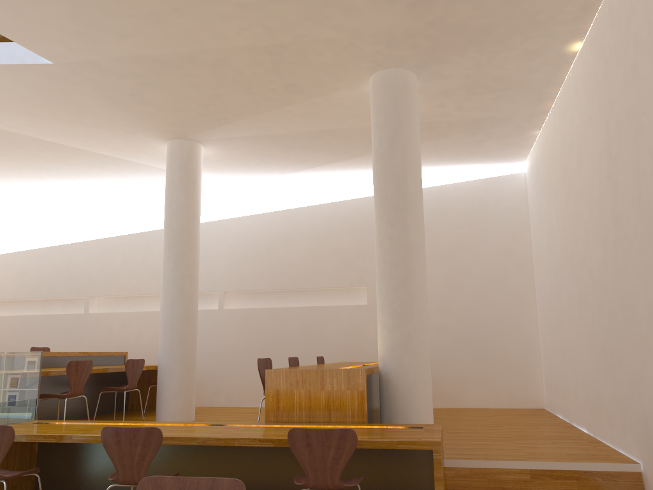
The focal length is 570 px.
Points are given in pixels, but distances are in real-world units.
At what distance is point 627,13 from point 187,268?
490 centimetres

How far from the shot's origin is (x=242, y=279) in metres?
8.29

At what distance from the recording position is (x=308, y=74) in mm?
5115

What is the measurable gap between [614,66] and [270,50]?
8.56ft

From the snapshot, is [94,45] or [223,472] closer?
[223,472]

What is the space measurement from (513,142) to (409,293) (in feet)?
10.6

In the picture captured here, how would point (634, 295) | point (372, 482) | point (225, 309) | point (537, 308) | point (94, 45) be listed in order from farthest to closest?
point (225, 309) > point (537, 308) > point (94, 45) > point (372, 482) > point (634, 295)

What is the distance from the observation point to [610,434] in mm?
4301

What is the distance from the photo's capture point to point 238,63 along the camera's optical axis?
4.96m

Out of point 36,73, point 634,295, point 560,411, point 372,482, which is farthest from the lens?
point 560,411

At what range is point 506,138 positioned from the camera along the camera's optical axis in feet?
21.9

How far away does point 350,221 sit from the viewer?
26.6ft

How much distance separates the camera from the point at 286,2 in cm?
404

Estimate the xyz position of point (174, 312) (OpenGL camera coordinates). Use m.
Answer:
(-1.71, -0.77, -6.37)

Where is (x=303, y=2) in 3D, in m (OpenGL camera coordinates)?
(-0.16, 1.73, -4.03)

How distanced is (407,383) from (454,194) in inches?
159

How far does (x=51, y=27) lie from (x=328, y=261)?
466 centimetres

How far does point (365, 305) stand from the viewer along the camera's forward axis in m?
7.85

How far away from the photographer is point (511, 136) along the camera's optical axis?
665 cm

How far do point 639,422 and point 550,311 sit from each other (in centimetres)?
290

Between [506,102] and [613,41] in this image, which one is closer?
[613,41]

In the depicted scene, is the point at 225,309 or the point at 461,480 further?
the point at 225,309

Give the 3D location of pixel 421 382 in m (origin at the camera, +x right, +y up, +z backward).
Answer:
(0.75, -1.08, -4.46)
